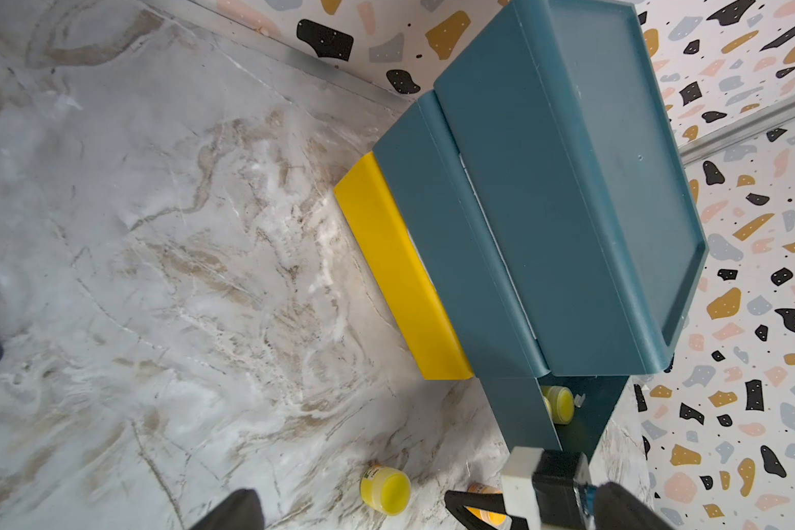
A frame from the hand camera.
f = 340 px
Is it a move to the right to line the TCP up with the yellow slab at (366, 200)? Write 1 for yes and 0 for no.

0

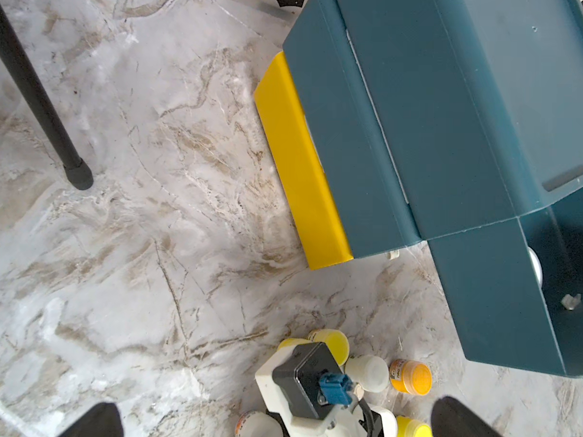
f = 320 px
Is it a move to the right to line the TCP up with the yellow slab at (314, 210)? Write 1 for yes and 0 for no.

1

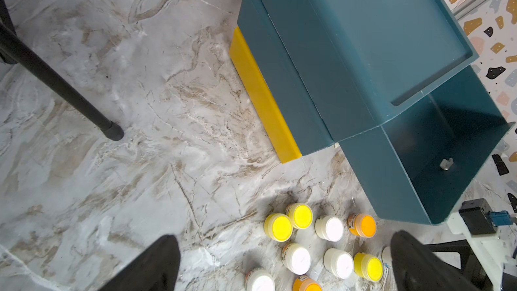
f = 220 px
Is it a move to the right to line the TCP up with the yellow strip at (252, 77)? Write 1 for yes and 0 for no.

0

